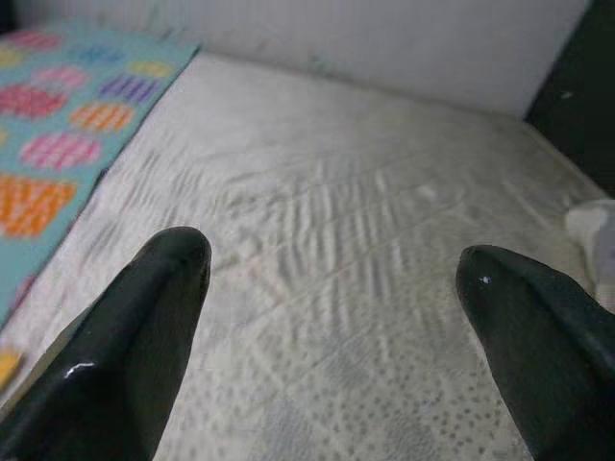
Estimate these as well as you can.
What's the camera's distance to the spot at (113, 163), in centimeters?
70.0

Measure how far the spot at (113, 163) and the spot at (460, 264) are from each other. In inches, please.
28.8

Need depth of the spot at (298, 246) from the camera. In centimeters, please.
63.3

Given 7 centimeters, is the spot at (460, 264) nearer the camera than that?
no

